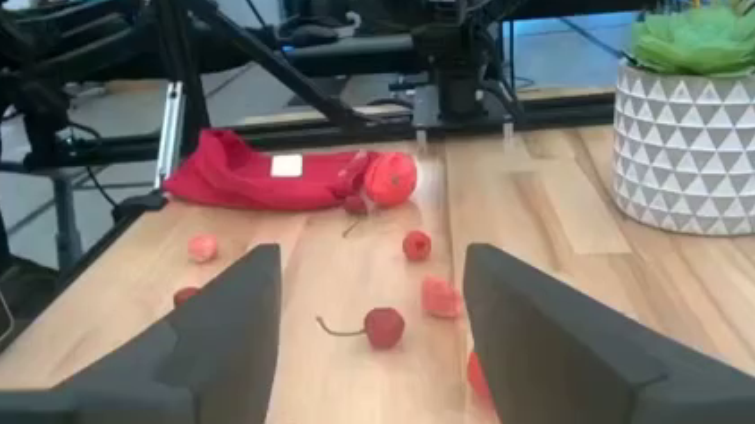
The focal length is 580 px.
Q: can u tell if the red strawberry at 415,242 is left or right of gripper
Format: JSON
A: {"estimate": "right"}
Q: can u tell if the white patterned plant pot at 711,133 is left or right of gripper
Format: JSON
A: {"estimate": "right"}
Q: Would the hand remain short of the red strawberry at 415,242 following a 50 centimetres forward move along its axis? Format: JSON
A: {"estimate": false}
Q: How far forward of the tool tip is the white patterned plant pot, along the tool axis in cm? Format: JSON
A: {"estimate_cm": 30.1}
